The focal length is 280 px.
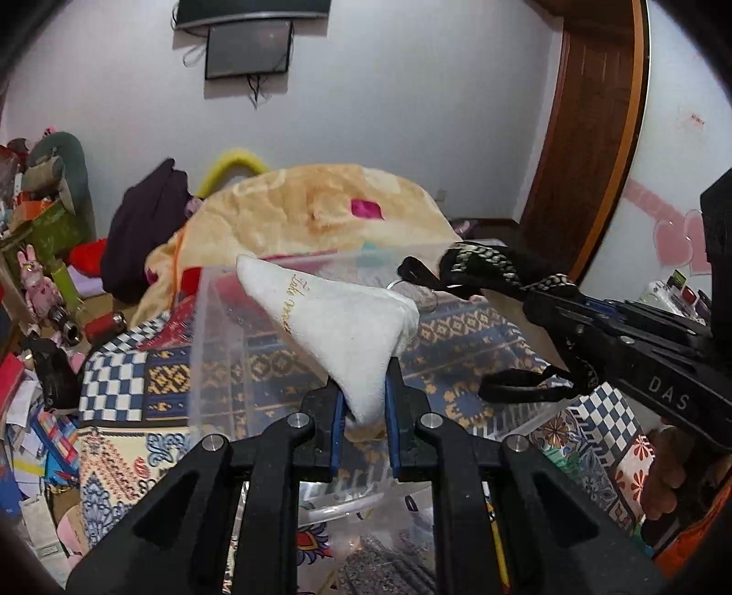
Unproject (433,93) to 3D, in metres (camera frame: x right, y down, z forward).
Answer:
(0.391, -1.180, 1.302)

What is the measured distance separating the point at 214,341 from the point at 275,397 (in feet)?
0.21

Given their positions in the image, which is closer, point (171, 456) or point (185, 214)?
point (171, 456)

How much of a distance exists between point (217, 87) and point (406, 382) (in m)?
1.47

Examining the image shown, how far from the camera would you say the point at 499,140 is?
1.65 meters

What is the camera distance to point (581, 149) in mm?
1345

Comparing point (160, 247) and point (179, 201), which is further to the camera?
point (179, 201)

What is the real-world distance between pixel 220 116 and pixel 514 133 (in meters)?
1.95

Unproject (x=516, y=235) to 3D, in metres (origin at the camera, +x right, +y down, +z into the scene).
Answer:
(1.278, -0.518, 2.119)

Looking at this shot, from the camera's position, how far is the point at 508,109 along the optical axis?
4.878 ft

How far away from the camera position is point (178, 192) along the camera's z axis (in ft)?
2.08

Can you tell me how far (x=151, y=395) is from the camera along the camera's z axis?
0.555 ft

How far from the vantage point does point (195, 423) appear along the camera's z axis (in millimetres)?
96

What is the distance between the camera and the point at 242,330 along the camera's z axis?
0.21 meters

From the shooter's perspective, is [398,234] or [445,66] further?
[445,66]

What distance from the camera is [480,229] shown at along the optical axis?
2.06m

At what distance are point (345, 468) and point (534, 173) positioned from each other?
2.48m

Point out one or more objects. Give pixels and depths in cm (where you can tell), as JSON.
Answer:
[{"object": "patterned checkered cover", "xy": [119, 384]}, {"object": "orange blanket", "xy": [320, 206], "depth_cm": 66.9}, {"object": "black cloth", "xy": [485, 270], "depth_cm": 14.4}, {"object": "white drawstring pouch", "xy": [336, 325], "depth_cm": 11.4}, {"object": "clear plastic bin", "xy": [220, 348]}, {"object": "wooden door", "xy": [590, 137]}]
